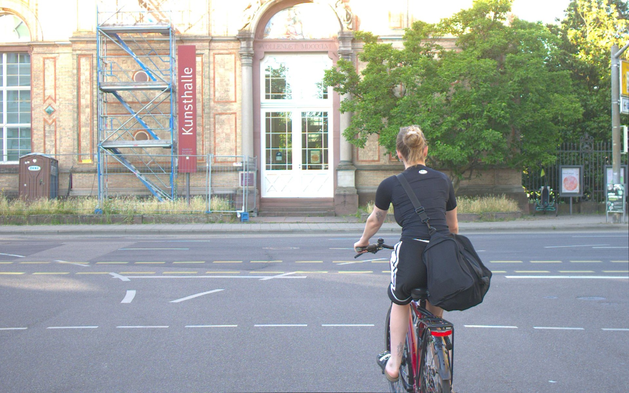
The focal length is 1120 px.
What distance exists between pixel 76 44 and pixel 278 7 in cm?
769

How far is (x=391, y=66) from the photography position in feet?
121

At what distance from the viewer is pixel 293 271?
18.4 meters

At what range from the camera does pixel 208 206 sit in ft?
121

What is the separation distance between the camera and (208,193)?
4069cm

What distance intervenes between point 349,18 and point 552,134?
8385 millimetres

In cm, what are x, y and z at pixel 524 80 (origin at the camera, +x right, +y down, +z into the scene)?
(680, -357, 3603)

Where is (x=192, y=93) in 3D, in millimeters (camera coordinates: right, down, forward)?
(-4010, -3281, 37434)

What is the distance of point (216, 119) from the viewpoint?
40747mm

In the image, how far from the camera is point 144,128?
40.8 m

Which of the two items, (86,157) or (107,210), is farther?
(86,157)

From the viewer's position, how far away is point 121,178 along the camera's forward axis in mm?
40849

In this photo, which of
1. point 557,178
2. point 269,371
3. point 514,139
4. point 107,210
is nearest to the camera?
point 269,371

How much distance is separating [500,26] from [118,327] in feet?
90.1

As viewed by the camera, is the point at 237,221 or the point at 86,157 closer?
the point at 237,221

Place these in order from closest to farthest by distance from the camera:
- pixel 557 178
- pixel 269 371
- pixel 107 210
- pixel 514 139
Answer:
pixel 269 371
pixel 107 210
pixel 514 139
pixel 557 178

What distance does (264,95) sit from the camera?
4078cm

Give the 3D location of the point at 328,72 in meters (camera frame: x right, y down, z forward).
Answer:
(0.60, -4.38, 41.14)

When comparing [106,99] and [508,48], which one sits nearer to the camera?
[508,48]

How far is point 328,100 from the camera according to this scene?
135 ft

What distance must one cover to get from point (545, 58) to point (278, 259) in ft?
70.0

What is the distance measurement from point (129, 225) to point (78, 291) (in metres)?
20.6

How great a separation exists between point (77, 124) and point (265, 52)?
24.7 feet
